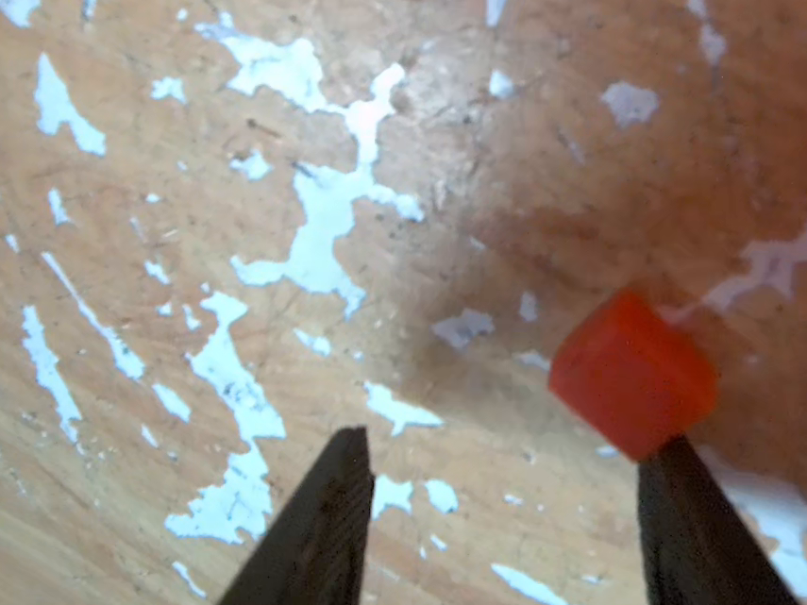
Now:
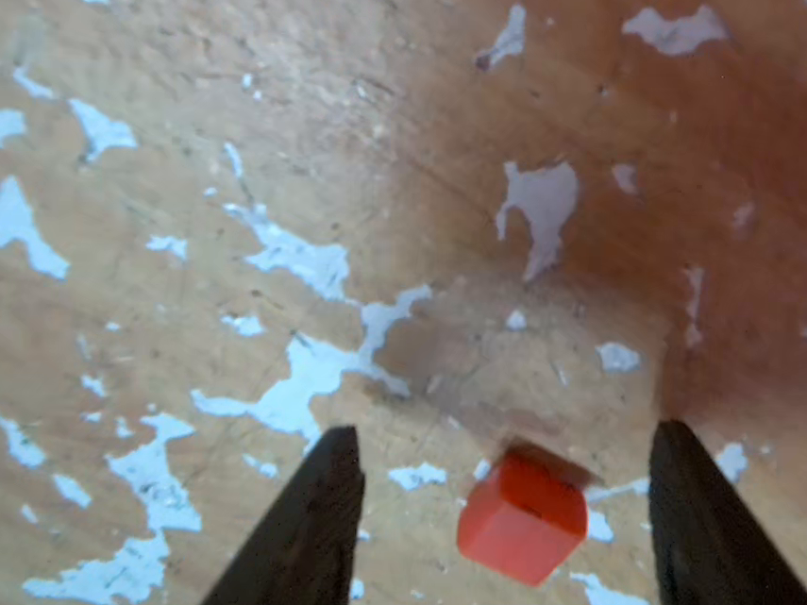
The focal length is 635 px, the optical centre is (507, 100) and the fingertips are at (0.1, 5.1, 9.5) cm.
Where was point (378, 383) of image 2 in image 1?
[388, 208]
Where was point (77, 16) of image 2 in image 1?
out of view
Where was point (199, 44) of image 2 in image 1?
out of view
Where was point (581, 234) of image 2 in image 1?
out of view
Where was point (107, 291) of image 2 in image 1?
[137, 158]
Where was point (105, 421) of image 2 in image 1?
[175, 312]
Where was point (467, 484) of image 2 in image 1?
[519, 330]
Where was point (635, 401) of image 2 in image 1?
[672, 162]
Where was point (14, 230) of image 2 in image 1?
[59, 112]
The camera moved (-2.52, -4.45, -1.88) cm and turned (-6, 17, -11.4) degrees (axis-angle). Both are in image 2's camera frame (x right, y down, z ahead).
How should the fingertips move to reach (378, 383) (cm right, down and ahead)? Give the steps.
In image 1: (388, 208)
Lens distortion: small
With the camera's turn undone = (388, 208) rotated by (6, -17, 11.4) degrees = (163, 101)
Parallax in y = 101 − 383 = -282 px
Pixels from centre = 101 − 100 = 1 px
Depth = (focal length × move down − pixels from centre × move ahead) / parallax = (635 × (-4.45) − 1 × (-1.88)) / (-282) = (-2825.75 − (-1.88)) / (-282) = -2823.87 / (-282) = 10.0 cm
Right of the camera ≈ -2.0 cm
Down from the camera ≈ 4.2 cm
From the fingertips = (right, down, depth) − fingertips = (-2.0, 4.2, 10.0) − (0.1, 5.1, 9.5) = (-2.1, -0.9, 0.5) cm
Between the fingers? maybe
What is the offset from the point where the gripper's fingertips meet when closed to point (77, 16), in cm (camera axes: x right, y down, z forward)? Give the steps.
In image 1: out of view, so can't triangulate
Estimated depth ≈ 8.3 cm
Right of the camera = (x − centre x) × depth / focal length = (77 − 507) × 8.3 / 635 = -5.6 cm
Down from the camera = (y − centre y) × depth / focal length = (16 − 100) × 8.3 / 635 = -1.1 cm
From the fingertips = (right, down, depth) − fingertips = (-5.6, -1.1, 8.3) − (0.1, 5.1, 9.5) = (-5.7, -6.2, -1.2) cm
Between the fingers? no
